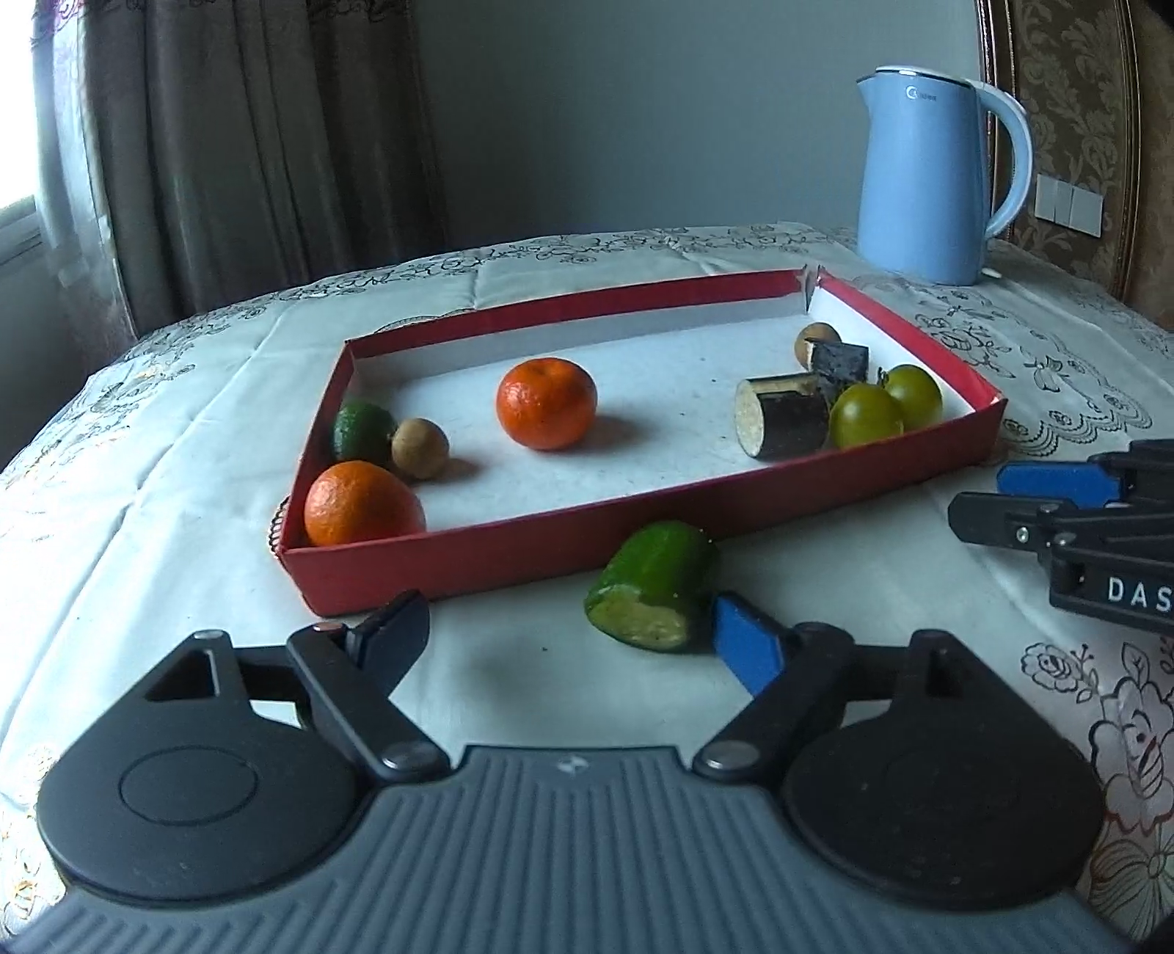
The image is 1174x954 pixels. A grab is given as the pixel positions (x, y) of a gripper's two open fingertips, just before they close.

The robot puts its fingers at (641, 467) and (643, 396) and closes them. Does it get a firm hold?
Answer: No

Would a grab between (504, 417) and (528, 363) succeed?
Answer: No

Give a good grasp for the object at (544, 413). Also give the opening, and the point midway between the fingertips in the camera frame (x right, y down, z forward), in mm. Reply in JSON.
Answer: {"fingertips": [[483, 437], [617, 422]], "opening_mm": 61, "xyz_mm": [-11, -16, 245]}

